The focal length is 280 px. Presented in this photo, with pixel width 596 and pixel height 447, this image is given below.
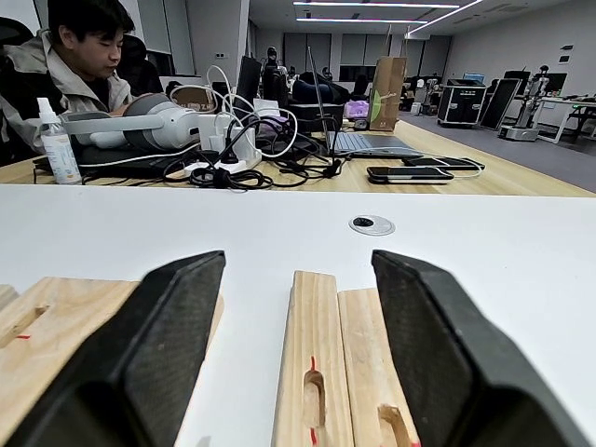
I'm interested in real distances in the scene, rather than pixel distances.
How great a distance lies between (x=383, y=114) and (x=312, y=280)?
1.208 m

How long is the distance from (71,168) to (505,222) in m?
0.705

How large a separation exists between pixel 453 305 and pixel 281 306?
0.180 metres

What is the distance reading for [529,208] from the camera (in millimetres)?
432

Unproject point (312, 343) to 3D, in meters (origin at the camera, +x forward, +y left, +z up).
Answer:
(0.174, -0.009, -0.063)

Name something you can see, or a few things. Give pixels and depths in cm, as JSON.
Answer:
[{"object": "spray bottle", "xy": [56, 145], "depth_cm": 48.1}, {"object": "slotted pale wooden legs", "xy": [320, 326], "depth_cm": 18.5}]

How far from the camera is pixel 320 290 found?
219mm

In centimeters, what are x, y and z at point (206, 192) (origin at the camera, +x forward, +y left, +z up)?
(46.4, 15.0, 7.8)

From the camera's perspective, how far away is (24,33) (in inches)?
42.39

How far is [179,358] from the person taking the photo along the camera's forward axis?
0.069 meters

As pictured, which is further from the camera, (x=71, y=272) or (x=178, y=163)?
(x=178, y=163)

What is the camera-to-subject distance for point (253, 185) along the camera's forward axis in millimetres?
498

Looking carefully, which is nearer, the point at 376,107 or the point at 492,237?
the point at 492,237

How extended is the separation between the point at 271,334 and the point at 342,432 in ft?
0.286

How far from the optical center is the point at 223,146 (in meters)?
0.582

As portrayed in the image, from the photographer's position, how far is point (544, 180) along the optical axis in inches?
23.33

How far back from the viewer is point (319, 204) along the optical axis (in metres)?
0.428

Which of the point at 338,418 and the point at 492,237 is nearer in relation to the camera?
the point at 338,418
